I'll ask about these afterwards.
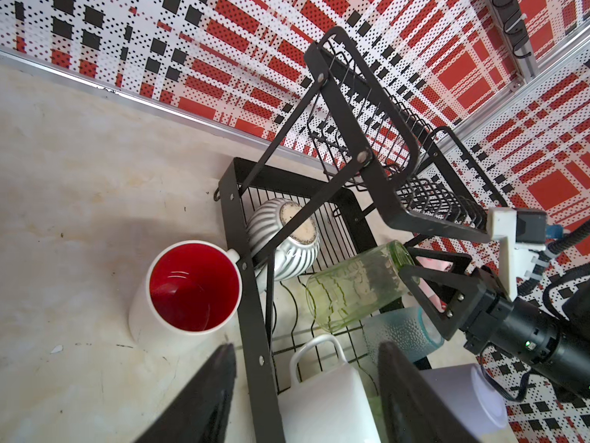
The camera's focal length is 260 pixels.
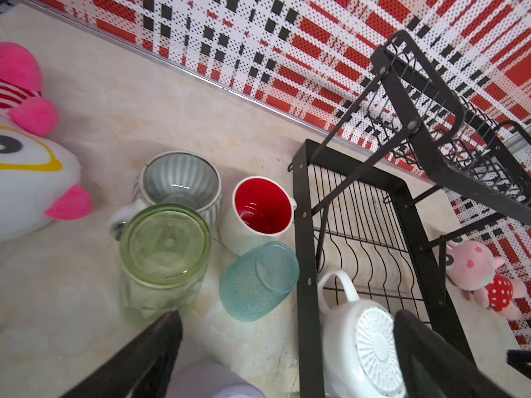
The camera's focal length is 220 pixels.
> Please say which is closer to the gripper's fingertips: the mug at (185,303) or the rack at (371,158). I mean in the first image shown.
rack
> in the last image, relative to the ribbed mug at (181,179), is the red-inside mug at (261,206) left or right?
right
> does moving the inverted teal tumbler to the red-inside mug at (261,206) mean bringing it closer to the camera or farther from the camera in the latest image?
farther
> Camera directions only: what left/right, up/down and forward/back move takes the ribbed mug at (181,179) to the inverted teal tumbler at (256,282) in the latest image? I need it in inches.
right: 4.2; down: 4.0; back: 2.7
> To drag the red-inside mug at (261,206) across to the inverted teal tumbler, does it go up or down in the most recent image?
down
